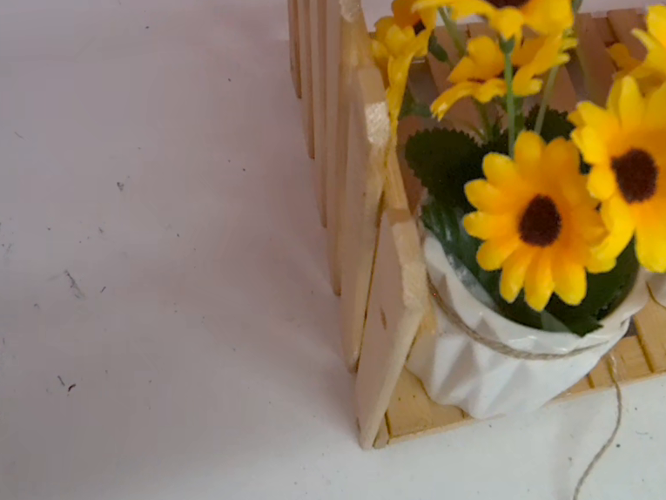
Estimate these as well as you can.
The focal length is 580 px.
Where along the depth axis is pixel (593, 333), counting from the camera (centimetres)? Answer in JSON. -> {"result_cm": 17.3}
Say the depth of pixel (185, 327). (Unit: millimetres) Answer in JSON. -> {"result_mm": 286}
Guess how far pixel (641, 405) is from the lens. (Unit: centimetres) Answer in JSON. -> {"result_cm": 26.8}
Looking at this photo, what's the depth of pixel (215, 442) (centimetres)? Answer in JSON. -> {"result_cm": 26.4}
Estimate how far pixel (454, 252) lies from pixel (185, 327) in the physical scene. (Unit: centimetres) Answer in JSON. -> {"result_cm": 14.9}
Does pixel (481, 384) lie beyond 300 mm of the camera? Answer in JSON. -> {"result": false}
